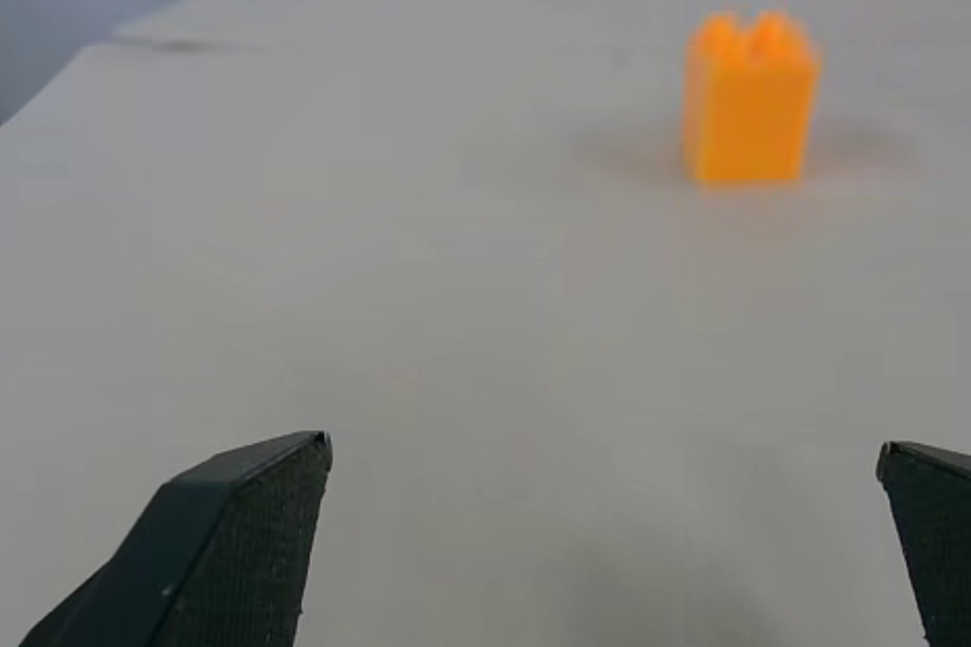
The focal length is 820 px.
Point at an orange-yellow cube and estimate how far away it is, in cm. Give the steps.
Location: (753, 100)
Opposite edges: (749, 21), (749, 182)
Size in pixels = 182 − 21 = 161 px
Real size ≈ 4.8 cm
Distance from the camera = focal length × real size ÷ size in pixels = 820 × 4.8 ÷ 161 = 24.4 cm
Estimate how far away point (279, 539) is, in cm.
8.6
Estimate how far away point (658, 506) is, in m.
0.151
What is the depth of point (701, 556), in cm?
14.1
